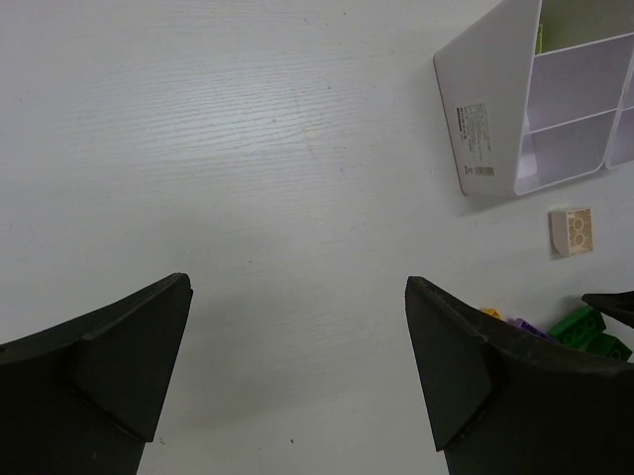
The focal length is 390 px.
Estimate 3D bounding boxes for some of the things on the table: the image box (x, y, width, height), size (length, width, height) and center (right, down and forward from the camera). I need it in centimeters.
beige toy block: [550, 209, 43, 48]; [4.8, 3.6, 2.3]; [26.6, -0.6, 41.0] cm

